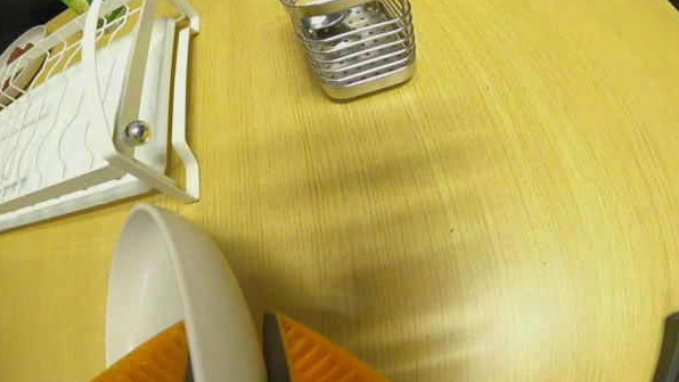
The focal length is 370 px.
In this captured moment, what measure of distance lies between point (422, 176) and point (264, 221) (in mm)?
100

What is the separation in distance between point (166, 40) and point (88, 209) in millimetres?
201

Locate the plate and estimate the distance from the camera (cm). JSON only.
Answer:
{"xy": [220, 319], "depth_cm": 10.3}

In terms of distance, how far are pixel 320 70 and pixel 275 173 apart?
8.2 centimetres

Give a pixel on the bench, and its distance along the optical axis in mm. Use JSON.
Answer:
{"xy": [525, 205], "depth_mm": 191}

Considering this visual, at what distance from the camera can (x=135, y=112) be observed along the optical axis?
0.201 metres

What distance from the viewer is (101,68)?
339 millimetres

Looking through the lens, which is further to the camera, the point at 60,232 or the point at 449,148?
the point at 60,232

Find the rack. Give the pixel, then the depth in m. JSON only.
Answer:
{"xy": [60, 113], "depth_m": 0.327}

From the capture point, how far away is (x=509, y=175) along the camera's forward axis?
0.200 m

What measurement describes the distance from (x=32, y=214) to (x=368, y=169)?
0.309m

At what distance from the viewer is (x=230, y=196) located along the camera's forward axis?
24.3 cm

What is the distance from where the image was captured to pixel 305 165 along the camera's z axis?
237 millimetres

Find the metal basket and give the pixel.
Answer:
(349,34)

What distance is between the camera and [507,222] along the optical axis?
0.190 metres

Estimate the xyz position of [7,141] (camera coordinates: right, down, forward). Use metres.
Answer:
(-0.427, -0.072, 0.342)

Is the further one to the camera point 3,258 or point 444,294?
point 3,258

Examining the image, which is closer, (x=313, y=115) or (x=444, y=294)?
(x=444, y=294)

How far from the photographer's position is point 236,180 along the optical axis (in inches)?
9.72

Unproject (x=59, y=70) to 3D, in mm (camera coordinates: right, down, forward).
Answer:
(-365, -190, 373)

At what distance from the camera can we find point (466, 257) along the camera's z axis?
7.44 inches
